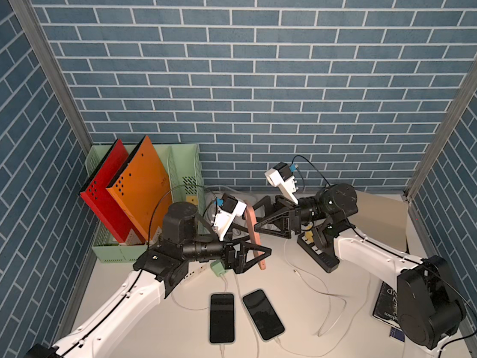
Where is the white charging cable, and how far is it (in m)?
(326, 317), 0.921 m
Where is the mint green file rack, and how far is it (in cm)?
(97, 154), 100.3 cm
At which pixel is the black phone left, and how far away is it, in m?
(222, 305), 0.937 m
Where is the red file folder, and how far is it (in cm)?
(96, 192), 83.6 cm
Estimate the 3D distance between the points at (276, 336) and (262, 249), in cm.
34.2
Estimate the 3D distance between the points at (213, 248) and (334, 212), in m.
0.262
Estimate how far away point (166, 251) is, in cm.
61.4
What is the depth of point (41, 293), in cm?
85.5
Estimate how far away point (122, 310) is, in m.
0.486
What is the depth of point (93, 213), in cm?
86.5
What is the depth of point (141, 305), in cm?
51.3
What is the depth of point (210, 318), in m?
0.901
